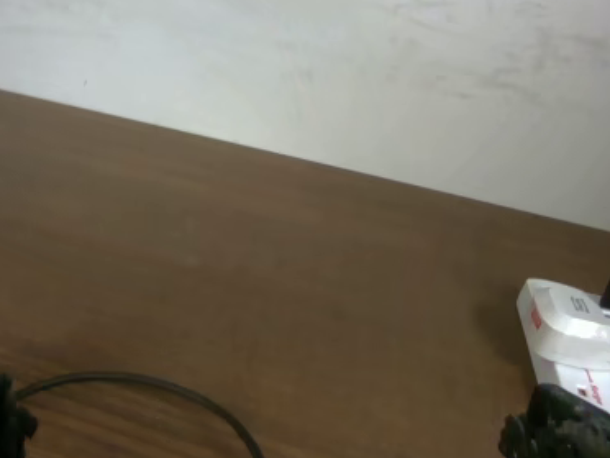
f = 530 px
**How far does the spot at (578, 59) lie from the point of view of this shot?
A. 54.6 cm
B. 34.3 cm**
A

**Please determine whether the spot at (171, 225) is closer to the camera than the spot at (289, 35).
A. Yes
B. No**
A

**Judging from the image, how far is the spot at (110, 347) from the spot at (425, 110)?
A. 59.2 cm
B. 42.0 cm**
B

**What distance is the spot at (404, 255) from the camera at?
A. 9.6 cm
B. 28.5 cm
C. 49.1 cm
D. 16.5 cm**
C

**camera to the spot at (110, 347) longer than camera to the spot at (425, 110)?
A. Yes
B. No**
B

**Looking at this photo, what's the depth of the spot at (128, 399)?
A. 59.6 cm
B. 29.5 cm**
B

